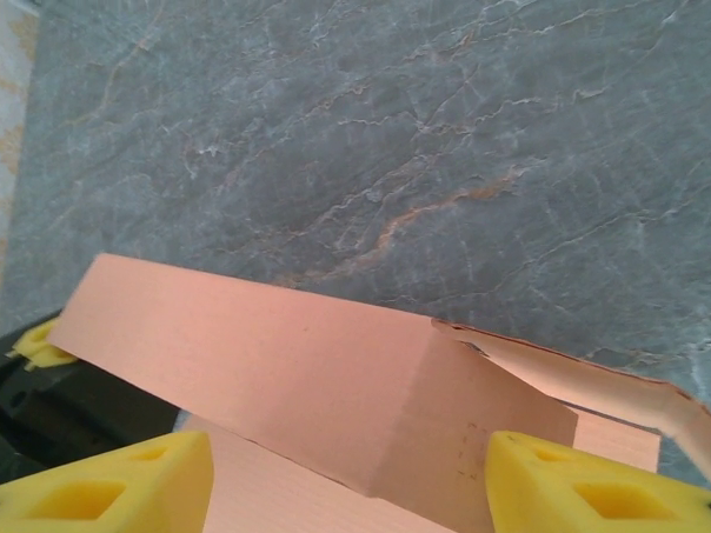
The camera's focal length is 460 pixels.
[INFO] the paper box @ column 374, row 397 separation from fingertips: 0.5 inches
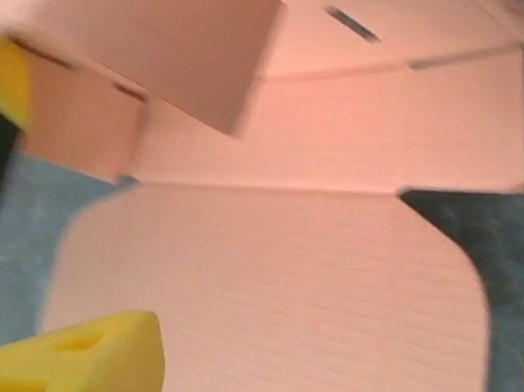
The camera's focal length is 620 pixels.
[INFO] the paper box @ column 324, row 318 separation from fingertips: 3.7 inches
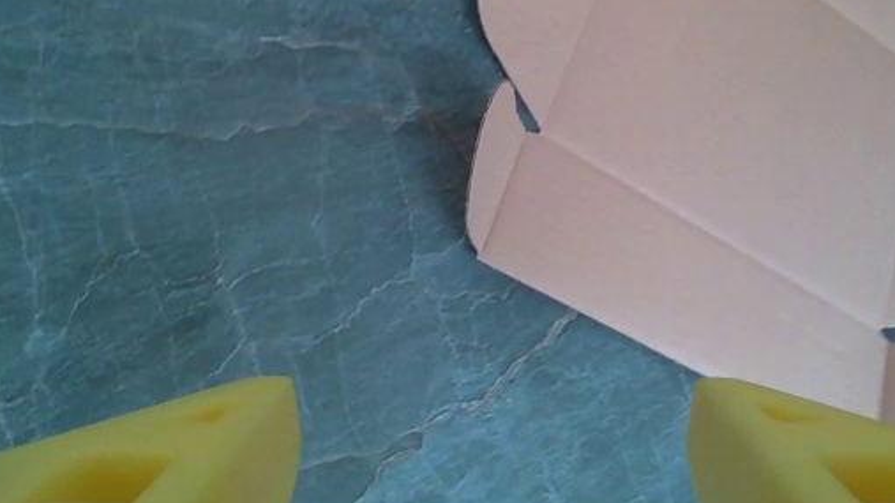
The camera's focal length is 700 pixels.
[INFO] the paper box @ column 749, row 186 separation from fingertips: 6.0 inches
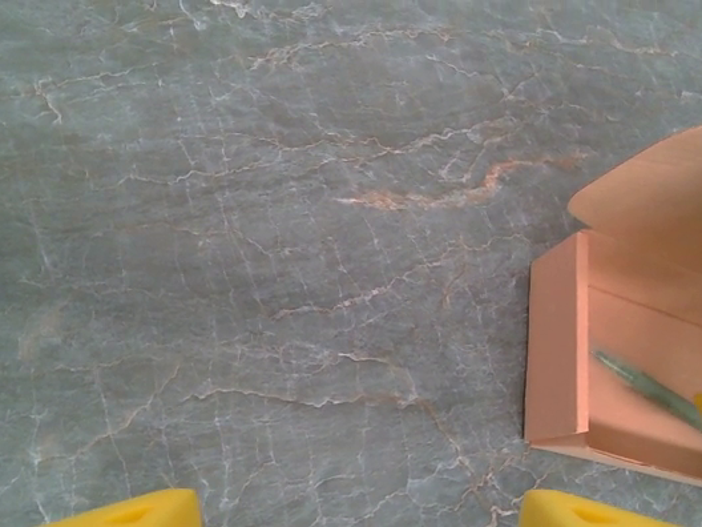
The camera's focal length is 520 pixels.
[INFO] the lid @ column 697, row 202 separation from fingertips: 8.1 inches
